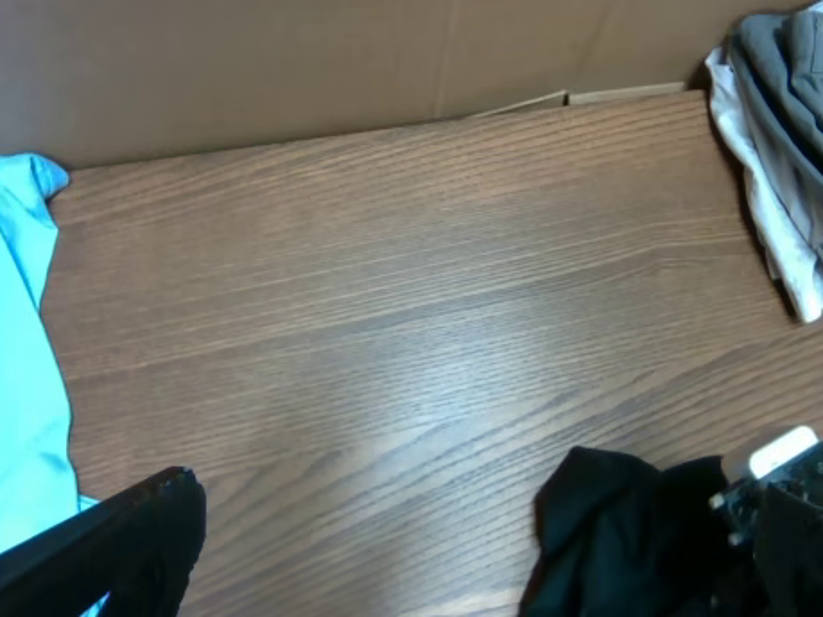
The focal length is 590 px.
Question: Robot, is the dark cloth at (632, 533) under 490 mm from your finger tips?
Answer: yep

